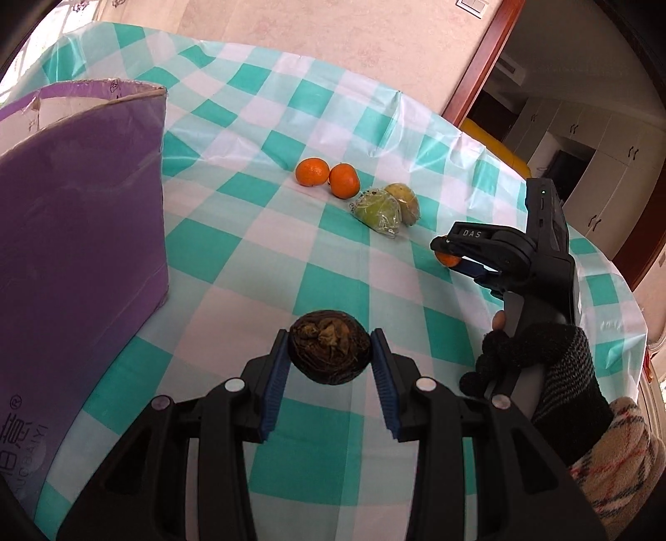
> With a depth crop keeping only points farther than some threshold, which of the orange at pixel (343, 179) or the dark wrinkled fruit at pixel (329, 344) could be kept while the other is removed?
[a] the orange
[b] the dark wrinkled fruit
a
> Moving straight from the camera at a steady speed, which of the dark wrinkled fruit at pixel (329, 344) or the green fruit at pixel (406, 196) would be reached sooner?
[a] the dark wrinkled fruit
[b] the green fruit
a
